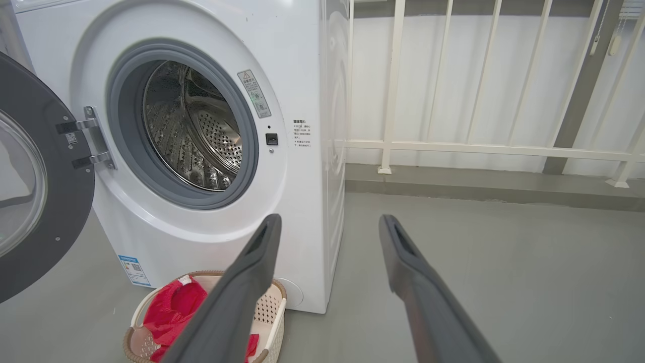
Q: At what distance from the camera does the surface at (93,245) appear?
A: 985 millimetres.
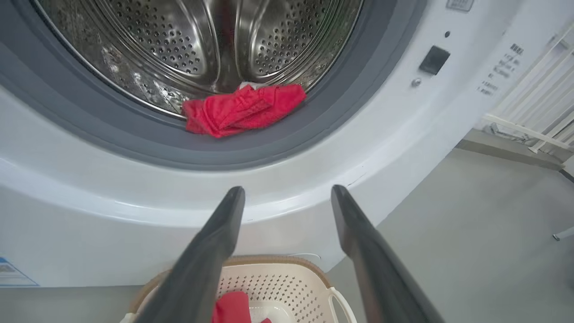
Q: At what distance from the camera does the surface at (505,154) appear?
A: 1718 millimetres.
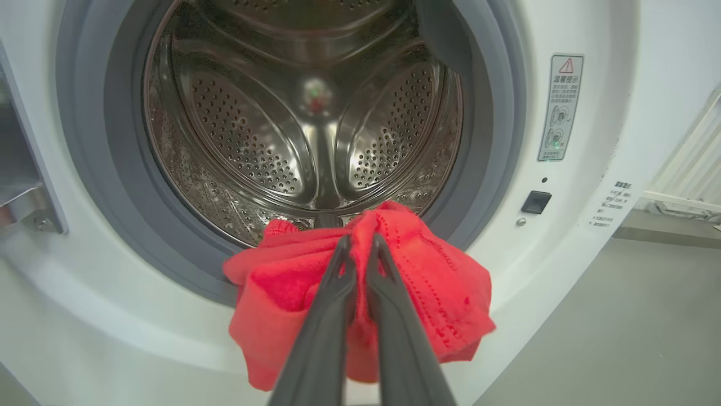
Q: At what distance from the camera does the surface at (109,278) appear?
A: 237 millimetres.
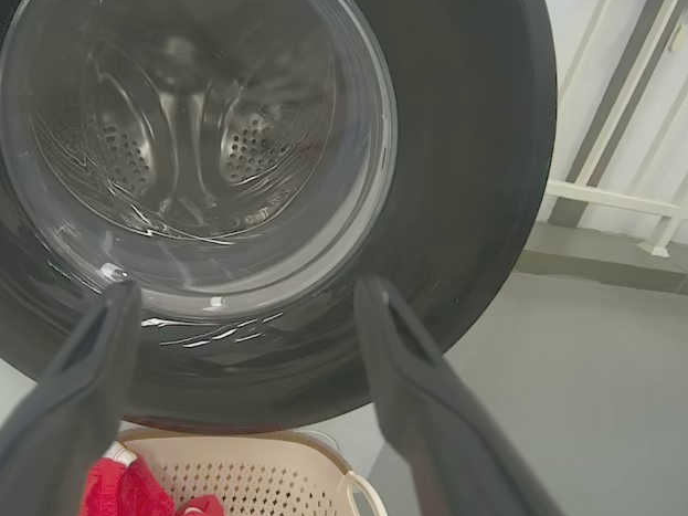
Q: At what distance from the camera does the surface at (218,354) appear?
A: 493 millimetres.
